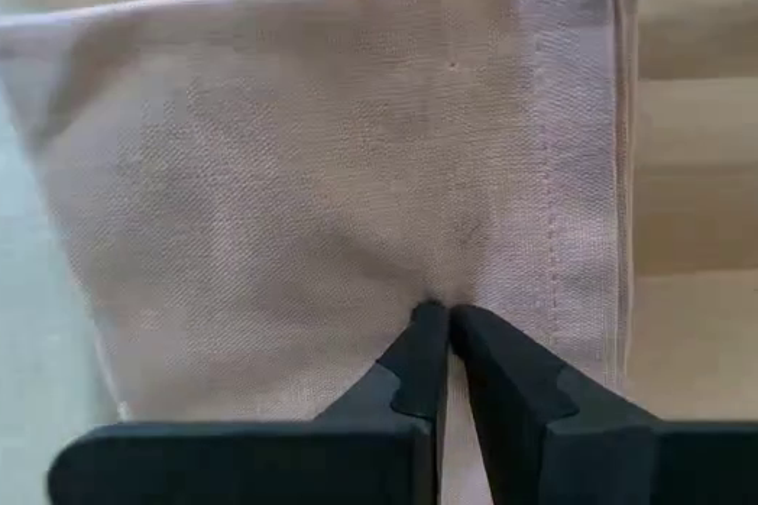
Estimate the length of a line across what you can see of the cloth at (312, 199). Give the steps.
True size ≈ 14.0 cm
Edges: (54, 218), (628, 177)
Size in pixels = √((628 - 54)² + (218 - 177)²) = 575 px
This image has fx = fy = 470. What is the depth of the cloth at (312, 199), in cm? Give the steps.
Depth = focal length × true size / size in pixels = 470 × 14.0 / 575 = 11.4 cm
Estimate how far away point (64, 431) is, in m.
0.13
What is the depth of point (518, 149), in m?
0.11
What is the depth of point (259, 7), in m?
0.10
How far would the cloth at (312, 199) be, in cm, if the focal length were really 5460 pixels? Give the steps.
Depth = focal length × true size / size in pixels = 5460 × 14.0 / 575 = 132.9 cm
